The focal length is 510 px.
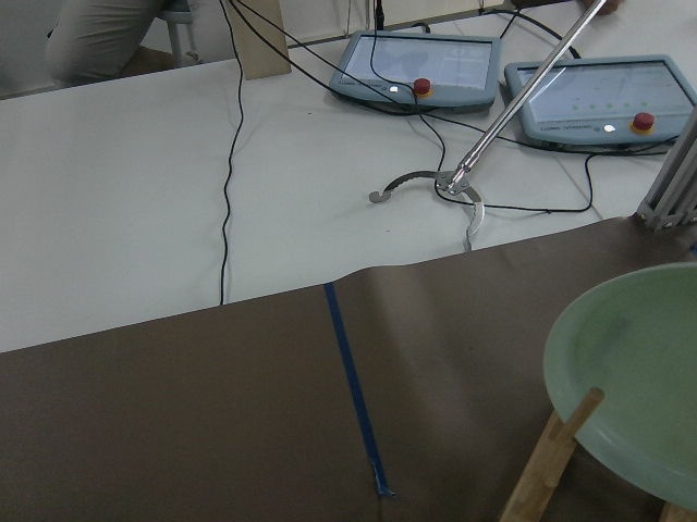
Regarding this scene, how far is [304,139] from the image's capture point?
0.875m

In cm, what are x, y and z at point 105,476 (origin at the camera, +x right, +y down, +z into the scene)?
(-21.6, 19.0, 44.7)

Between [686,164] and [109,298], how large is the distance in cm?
70.7

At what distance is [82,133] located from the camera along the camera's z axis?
0.923m

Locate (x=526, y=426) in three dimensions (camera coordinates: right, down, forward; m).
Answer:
(0.159, 0.147, 0.452)

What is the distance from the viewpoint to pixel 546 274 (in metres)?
0.546

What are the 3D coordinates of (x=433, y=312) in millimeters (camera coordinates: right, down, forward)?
(89, 52, 528)

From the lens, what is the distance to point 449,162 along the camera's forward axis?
815mm

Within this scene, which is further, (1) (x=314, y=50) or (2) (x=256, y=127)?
(1) (x=314, y=50)

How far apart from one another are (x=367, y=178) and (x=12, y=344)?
1.796 feet

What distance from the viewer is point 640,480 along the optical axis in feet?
1.188

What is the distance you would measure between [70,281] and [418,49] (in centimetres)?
73.3

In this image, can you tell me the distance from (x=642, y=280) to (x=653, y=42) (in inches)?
36.08

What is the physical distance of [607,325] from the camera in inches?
13.14

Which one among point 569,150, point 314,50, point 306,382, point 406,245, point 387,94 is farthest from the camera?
point 314,50

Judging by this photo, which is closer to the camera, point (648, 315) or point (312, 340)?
point (648, 315)

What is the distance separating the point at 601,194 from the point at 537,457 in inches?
19.04

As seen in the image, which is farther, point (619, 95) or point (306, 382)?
point (619, 95)

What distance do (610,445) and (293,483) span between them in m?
0.254

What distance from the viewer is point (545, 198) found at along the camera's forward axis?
0.752 metres

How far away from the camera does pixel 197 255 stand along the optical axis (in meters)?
0.731

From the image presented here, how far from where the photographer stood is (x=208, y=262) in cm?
72.2

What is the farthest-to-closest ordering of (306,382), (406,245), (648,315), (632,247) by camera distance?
1. (406,245)
2. (632,247)
3. (306,382)
4. (648,315)
